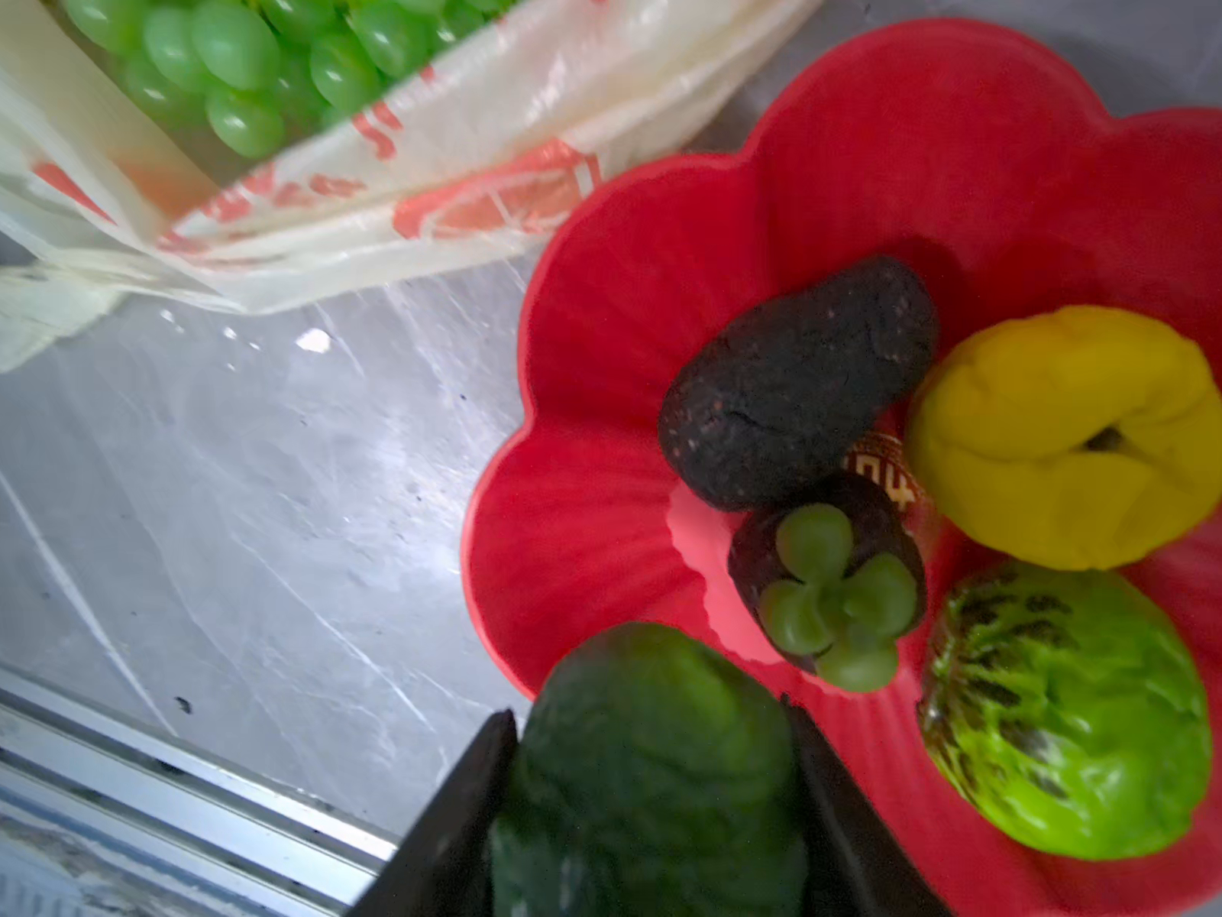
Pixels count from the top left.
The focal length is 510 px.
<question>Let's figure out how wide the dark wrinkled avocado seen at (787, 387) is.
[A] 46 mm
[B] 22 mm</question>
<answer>[A] 46 mm</answer>
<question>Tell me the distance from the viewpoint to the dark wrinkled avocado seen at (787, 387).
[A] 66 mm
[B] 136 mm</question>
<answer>[B] 136 mm</answer>
